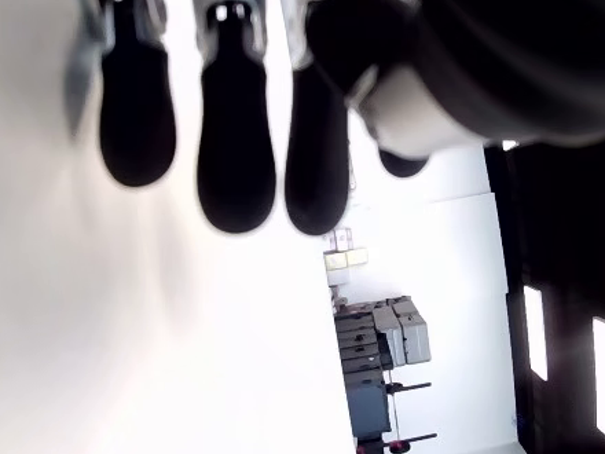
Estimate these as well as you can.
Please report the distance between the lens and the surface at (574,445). In this image, the depth of the surface at (574,445) is roughly 361.0 cm.
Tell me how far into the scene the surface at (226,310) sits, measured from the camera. The estimated depth of the surface at (226,310) from the camera is 22.4 cm.
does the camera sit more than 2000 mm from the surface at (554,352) Yep
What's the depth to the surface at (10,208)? The surface at (10,208) appears at a camera distance of 9.3 cm.
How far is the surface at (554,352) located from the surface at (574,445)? The distance from the surface at (554,352) to the surface at (574,445) is 74.7 cm.
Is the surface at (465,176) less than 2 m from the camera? Nope
